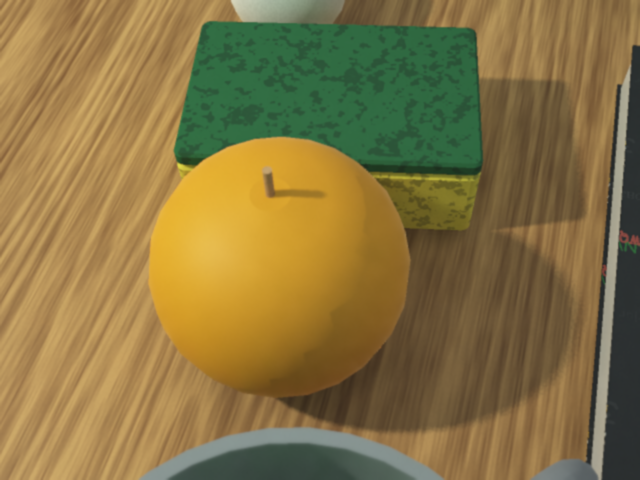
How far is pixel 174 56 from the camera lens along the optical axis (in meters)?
0.35

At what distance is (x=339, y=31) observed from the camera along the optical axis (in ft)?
0.97

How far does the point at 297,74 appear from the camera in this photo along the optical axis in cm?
28.3

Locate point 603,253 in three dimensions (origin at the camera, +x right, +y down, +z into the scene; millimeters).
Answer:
(101, 5, 282)

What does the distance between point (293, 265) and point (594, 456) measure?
0.367 feet

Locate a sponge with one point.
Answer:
(347, 104)

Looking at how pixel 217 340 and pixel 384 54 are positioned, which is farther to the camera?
pixel 384 54

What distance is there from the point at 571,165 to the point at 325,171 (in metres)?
0.13

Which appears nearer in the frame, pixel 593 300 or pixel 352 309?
pixel 352 309

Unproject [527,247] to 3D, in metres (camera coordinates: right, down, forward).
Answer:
(0.075, 0.003, 0.286)

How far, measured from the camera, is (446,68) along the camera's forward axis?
28.3 cm

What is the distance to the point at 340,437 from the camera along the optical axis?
14.9cm

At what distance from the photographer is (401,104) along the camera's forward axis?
0.898ft

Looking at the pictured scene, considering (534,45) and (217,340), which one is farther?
(534,45)

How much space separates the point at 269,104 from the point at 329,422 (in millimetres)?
109

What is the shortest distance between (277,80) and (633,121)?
0.425 feet

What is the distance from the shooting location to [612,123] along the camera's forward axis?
1.040 ft

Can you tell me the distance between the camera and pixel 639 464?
0.717 ft
